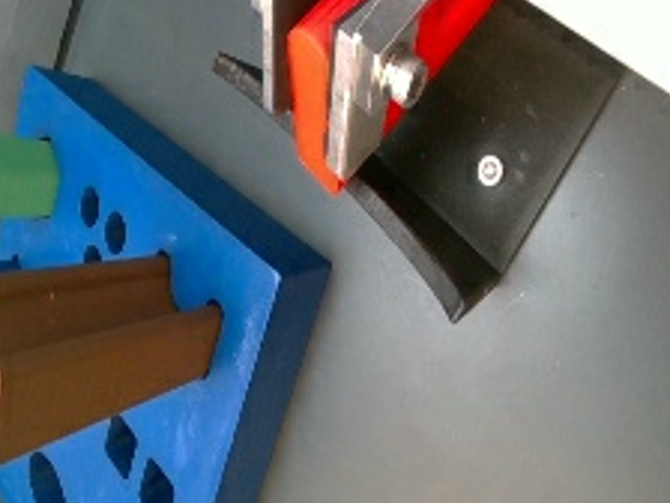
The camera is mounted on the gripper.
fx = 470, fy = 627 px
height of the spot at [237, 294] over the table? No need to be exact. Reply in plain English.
Its height is 2 in.

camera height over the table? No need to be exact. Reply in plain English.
It's 9 in up.

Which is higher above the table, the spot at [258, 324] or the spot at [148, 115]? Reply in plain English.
The spot at [258, 324] is higher.

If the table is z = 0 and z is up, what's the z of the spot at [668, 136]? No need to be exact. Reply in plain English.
It's 0 in up.

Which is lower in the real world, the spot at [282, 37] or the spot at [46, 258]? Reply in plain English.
The spot at [46, 258] is lower.

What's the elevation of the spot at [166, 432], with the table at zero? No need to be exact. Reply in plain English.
It's 2 in up.

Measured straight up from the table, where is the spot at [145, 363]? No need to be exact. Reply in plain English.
It's 4 in up.

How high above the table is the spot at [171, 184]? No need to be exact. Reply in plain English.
Its height is 2 in.

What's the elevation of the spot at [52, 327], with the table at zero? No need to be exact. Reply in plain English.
Its height is 4 in.

